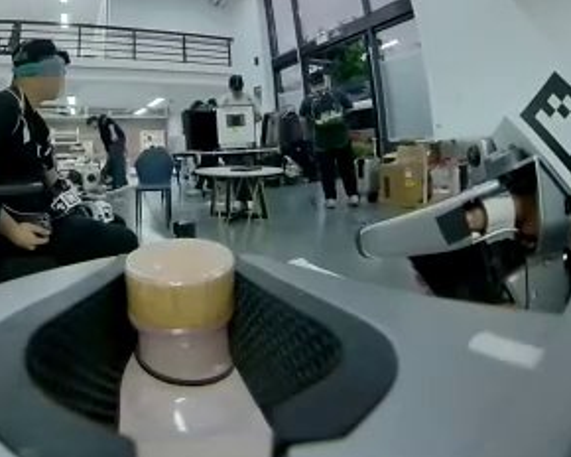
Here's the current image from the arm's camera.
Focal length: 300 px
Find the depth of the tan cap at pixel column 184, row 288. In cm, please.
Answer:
About 9.4 cm
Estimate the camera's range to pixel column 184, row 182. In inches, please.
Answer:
About 180.8 in
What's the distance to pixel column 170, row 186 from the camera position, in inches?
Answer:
About 106.5 in
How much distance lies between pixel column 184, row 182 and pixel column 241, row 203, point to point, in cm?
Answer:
About 173.0 cm
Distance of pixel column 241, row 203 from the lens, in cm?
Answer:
About 334.2 cm
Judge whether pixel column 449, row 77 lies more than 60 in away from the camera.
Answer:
Yes
